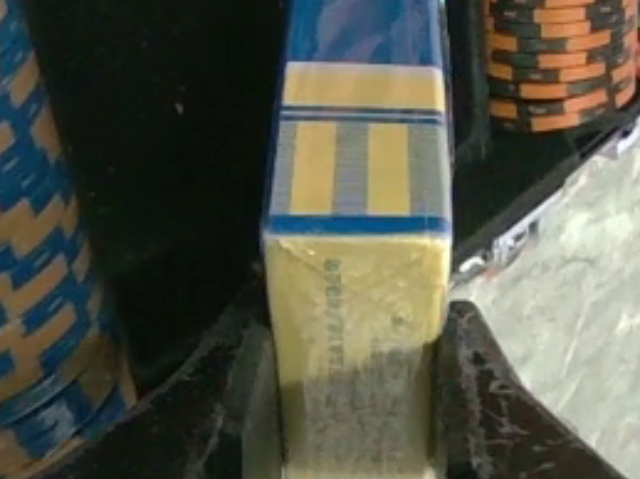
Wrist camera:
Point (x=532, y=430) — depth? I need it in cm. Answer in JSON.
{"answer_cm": 9.4}
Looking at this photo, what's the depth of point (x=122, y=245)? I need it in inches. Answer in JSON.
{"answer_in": 7.6}
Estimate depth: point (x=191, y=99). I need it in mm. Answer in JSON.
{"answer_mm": 195}
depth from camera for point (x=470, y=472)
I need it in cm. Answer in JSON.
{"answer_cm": 8.5}
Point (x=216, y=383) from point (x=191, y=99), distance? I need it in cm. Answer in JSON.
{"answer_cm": 9.8}
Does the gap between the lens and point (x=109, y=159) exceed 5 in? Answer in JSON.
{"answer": true}
